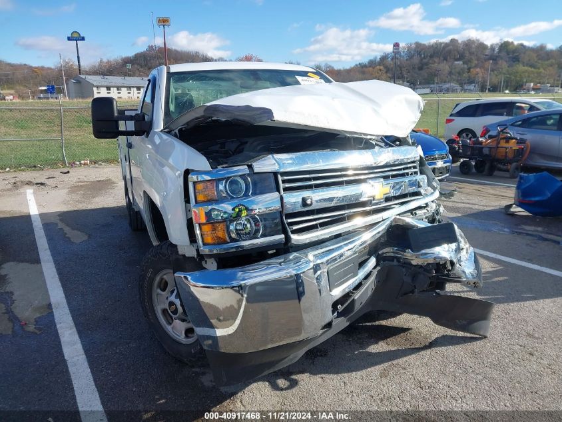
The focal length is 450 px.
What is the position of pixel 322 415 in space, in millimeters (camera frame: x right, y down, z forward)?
(246, 1204, 2645)

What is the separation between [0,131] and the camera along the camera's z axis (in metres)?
26.4

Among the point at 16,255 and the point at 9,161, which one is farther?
the point at 9,161

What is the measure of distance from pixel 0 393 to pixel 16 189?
8.44m

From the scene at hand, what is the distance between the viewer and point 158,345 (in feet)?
11.3

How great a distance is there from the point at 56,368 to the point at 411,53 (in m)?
60.3

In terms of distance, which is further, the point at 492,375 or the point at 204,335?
the point at 492,375

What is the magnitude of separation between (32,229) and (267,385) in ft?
17.7

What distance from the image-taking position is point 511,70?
7297 centimetres

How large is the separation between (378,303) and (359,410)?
27.2 inches

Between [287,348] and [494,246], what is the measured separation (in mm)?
4200

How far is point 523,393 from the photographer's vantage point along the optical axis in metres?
2.80

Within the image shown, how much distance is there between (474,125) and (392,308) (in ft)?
40.6

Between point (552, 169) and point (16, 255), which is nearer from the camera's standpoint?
point (16, 255)

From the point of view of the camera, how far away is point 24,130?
1050 inches

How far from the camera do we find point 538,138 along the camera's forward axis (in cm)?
1045

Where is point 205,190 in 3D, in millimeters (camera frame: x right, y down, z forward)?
(-437, -119, 2588)

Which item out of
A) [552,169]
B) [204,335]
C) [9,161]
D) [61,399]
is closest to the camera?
[204,335]

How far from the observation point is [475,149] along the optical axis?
1096 cm

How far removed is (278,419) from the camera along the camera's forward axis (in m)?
2.62

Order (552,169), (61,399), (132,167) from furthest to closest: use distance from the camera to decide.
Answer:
(552,169) → (132,167) → (61,399)

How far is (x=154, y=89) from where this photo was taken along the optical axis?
4.42 m

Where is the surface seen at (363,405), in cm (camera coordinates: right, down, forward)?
(50, 118, 273)
